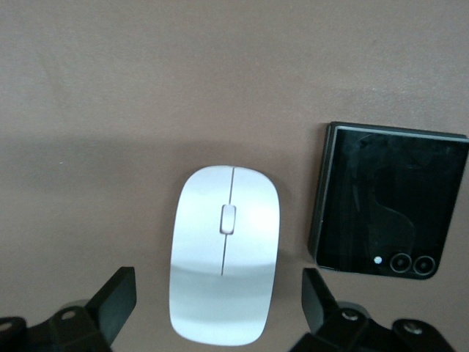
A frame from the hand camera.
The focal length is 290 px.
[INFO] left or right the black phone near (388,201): right
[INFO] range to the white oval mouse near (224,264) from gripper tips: 2.4 centimeters
